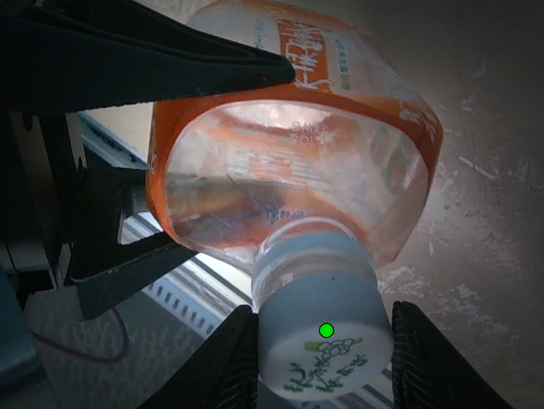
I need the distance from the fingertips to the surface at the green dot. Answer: 1.2 centimeters
